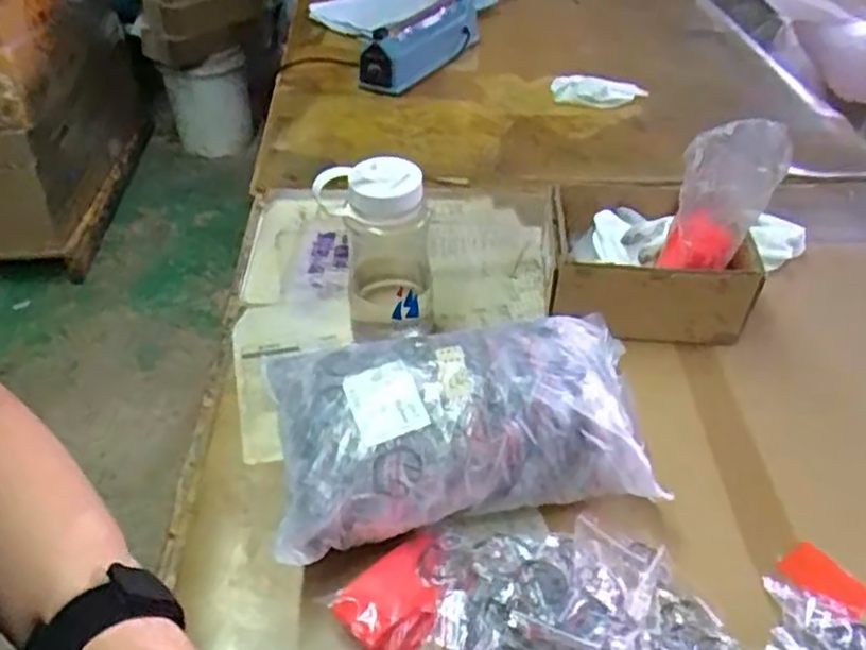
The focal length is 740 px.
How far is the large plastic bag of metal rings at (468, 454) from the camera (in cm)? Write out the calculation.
Edges: (277, 560), (670, 492)
Physical size ≈ 33.2 cm
Size in the image = √((670 - 277)² + (560 - 492)²) = 399 px
Depth = focal length × physical size / size in the image = 740 × 33.2 / 399 = 61.6 cm
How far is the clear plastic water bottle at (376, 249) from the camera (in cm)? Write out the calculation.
Edges: (362, 160), (391, 335)
Physical size ≈ 17.1 cm
Size in the image = √((391 - 362)² + (335 - 160)²) = 177 px
Depth = focal length × physical size / size in the image = 740 × 17.1 / 177 = 71.5 cm
